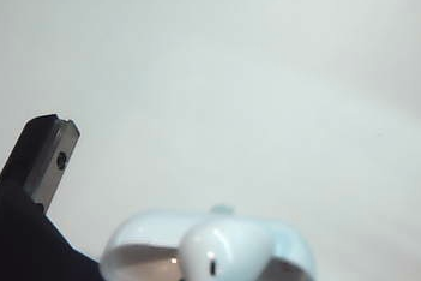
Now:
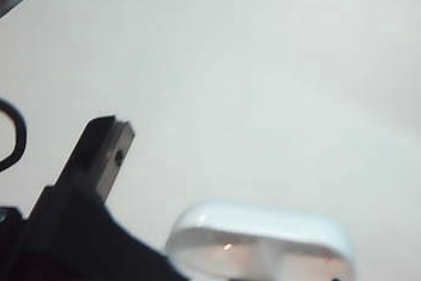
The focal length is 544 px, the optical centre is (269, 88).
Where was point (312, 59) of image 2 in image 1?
[280, 35]
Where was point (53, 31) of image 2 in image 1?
[11, 25]
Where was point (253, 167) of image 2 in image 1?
[224, 151]
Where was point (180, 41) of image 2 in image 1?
[143, 26]
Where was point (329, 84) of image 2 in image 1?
[298, 60]
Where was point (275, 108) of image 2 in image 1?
[244, 89]
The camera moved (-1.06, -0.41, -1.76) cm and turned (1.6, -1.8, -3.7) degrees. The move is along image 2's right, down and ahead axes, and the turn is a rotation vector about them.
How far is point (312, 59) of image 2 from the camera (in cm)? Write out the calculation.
In image 1: (280, 35)
Lens distortion: small
With the camera's turn undone = (280, 35) rotated by (-1.6, 1.8, 3.7) degrees = (300, 52)
Disparity in x = 300 - 312 = -12 px
Pixels from centre = 300 - 269 = 31 px
Depth = (focal length * move right - pixels from centre * move ahead) / disparity = (544 * (-1.06) - 31 * (-1.76)) / (-12) = (-576.64 - (-54.56)) / (-12) = -522.08 / (-12) = 43.5 cm
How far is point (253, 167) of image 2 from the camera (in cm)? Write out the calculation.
In image 1: (224, 151)
Lens distortion: small
With the camera's turn undone = (224, 151) rotated by (-1.6, 1.8, 3.7) degrees = (237, 164)
Disparity in x = 237 - 253 = -16 px
Pixels from centre = 237 - 269 = -32 px
Depth = (focal length * move right - pixels from centre * move ahead) / disparity = (544 * (-1.06) - (-32) * (-1.76)) / (-16) = (-576.64 - 56.32) / (-16) = -632.96 / (-16) = 39.6 cm
